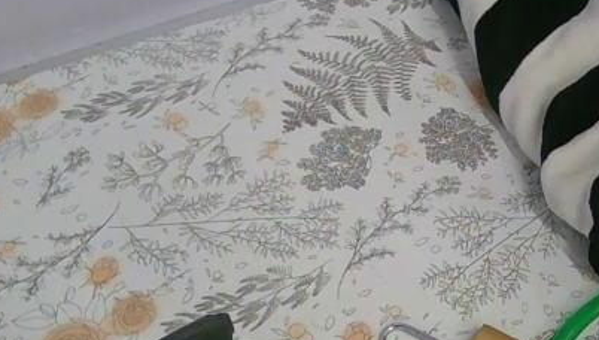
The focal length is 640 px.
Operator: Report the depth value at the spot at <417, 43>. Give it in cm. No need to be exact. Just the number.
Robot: 56
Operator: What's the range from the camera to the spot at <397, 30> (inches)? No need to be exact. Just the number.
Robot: 22
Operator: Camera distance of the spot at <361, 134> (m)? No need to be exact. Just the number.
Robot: 0.50
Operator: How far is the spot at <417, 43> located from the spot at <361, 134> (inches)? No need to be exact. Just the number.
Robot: 4
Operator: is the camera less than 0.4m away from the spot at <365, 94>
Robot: No
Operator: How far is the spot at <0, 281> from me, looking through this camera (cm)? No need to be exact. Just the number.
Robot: 45
